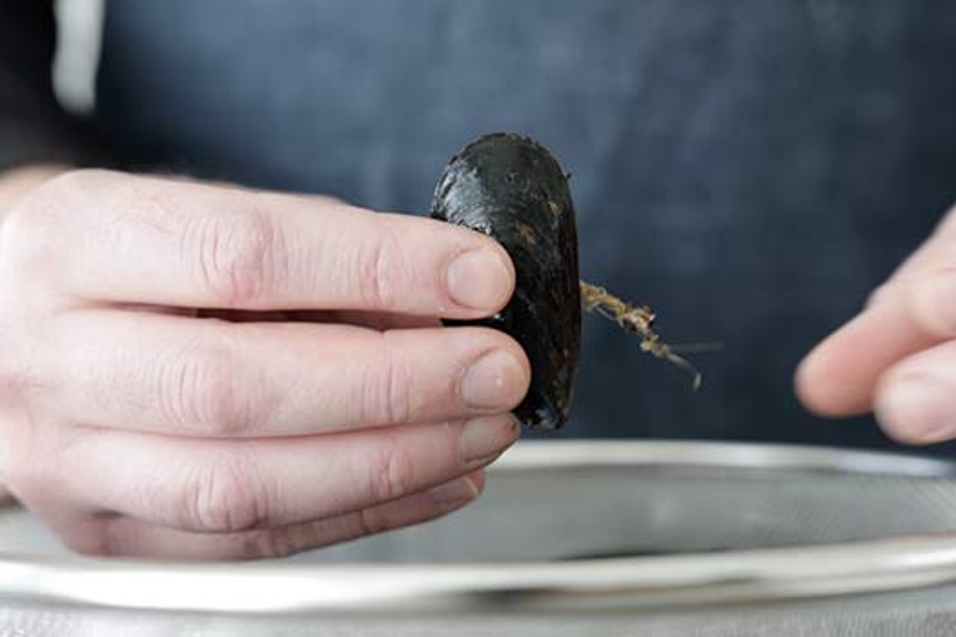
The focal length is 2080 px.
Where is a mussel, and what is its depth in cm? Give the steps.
Location: (541, 264)
Opposite edges: (483, 137), (570, 410)
Apparent span = sqrt((570 - 483)^2 + (410 - 137)^2) = 287 px
Real span ≈ 5.2 cm
Distance = focal length * real span / apparent span = 2080 * 5.2 / 287 = 37.7 cm
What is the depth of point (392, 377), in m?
0.354
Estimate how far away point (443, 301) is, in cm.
35.9
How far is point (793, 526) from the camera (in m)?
0.477
